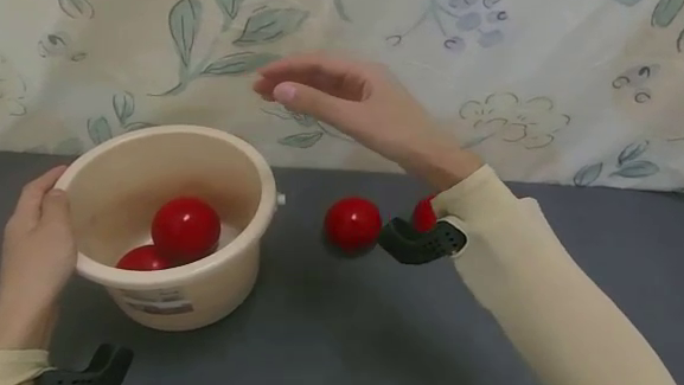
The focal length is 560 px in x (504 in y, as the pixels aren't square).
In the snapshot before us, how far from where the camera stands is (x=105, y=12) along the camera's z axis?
21.96 inches

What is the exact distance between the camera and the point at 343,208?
25.16 inches

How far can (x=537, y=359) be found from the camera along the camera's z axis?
38.3 cm

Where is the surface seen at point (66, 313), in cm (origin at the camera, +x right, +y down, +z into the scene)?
(-28.3, 13.7, 59.7)

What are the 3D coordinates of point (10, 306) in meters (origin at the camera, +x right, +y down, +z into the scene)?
(-0.236, 0.089, 0.413)

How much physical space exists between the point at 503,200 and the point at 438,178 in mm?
47

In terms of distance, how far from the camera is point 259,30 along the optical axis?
0.533m

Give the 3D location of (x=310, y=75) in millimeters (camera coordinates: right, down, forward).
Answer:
(-23, -95, 400)

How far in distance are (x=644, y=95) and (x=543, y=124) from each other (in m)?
0.114

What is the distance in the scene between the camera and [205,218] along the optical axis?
22.79 inches

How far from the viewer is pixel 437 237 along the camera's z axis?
39.9 cm

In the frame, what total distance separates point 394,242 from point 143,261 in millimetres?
296

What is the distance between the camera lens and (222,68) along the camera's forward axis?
572mm

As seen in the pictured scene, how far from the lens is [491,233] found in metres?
0.374

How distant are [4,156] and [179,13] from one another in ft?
1.212

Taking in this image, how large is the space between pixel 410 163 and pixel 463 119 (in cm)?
29.6

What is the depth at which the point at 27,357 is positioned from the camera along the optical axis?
1.351 feet
